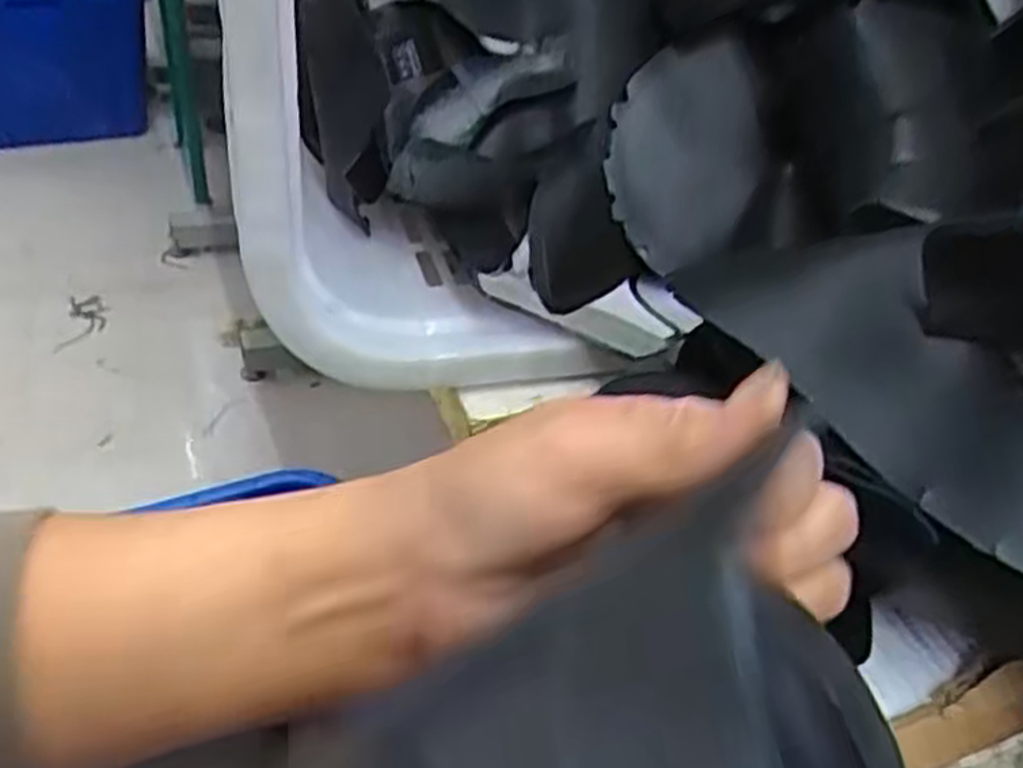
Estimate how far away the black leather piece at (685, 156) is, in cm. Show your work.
Opposite edges: (665, 48), (665, 276)
Real size ≈ 15.0 cm
Size in pixels = 276 - 48 = 228 px
Focal length ≈ 980 px
Depth = focal length × real size / size in pixels = 980 × 15.0 / 228 = 64.5 cm
